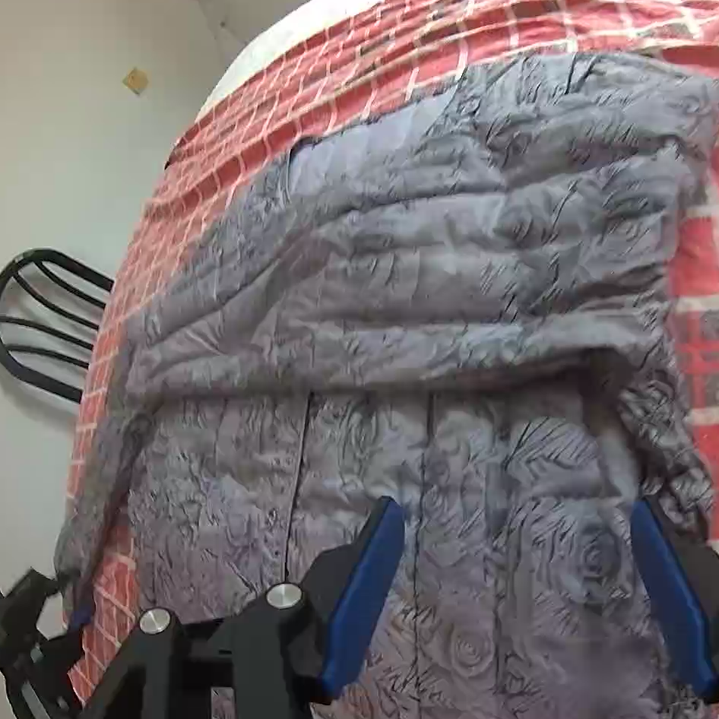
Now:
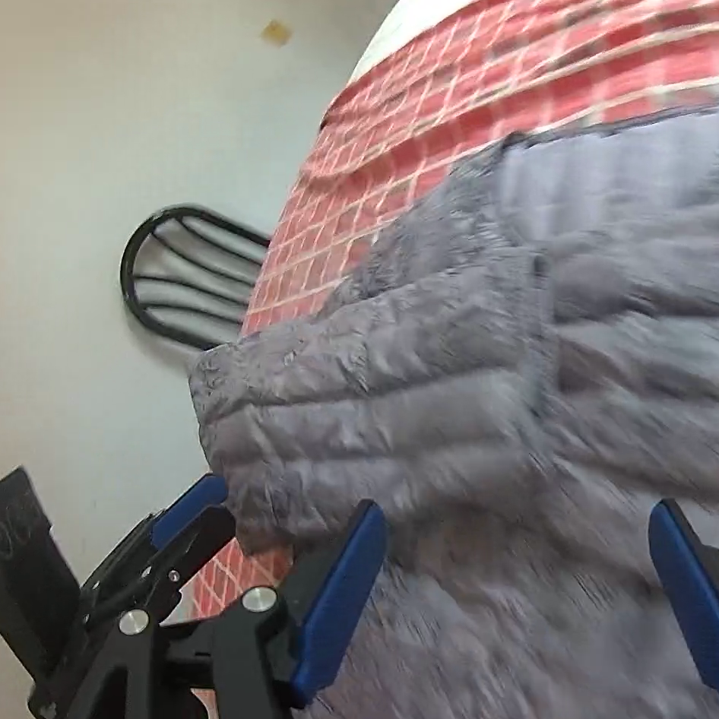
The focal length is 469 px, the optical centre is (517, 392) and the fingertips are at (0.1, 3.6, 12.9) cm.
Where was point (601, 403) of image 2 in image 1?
[325, 271]
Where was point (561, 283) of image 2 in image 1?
[309, 212]
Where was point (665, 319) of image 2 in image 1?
[372, 210]
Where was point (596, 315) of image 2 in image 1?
[327, 220]
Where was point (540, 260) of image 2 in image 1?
[298, 201]
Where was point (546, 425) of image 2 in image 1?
[290, 299]
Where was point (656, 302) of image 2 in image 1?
[367, 202]
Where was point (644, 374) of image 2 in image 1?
[352, 243]
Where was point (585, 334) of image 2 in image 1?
[318, 232]
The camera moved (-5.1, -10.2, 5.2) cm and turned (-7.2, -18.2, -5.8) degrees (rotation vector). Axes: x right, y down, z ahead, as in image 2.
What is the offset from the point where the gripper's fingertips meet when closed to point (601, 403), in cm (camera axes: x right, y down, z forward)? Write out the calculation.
In image 1: (325, 271)
Lens distortion: large, but it has little effect on this depth
With the camera's turn undone = (325, 271) rotated by (7.2, 18.2, 5.8) degrees = (495, 205)
Disparity in y = 205 - 403 = -198 px
Pixels from centre = 205 - 392 = -187 px
Depth = (focal length * move down - pixels from centre * move ahead) / disparity = (469 * (-10.2) - (-187) * 5.2) / (-198) = (-4783.8 - (-972.4)) / (-198) = -3811.4 / (-198) = 19.2 cm
Right of the camera = (x - centre x) * depth / focal length = (601 - 517) * 19.2 / 469 = 3.4 cm
Down from the camera = (y - centre y) * depth / focal length = (403 - 392) * 19.2 / 469 = 0.5 cm
Offset = (right, down, depth) - fingertips = (3.4, 0.5, 19.2) - (0.1, 3.6, 12.9) = (3.3, -3.1, 6.3) cm
Is that point where the fingertips would close? no
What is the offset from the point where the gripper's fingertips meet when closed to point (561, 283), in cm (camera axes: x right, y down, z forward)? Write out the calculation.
In image 1: (309, 212)
Lens distortion: too large to triangulate
Estimated depth ~ 20.7 cm
Right of the camera ~ 2.0 cm
Down from the camera ~ -5.0 cm
Offset = (right, down, depth) - fingertips = (2.0, -5.0, 20.7) - (0.1, 3.6, 12.9) = (1.9, -8.6, 7.8) cm
Is that point where the fingertips would close? no
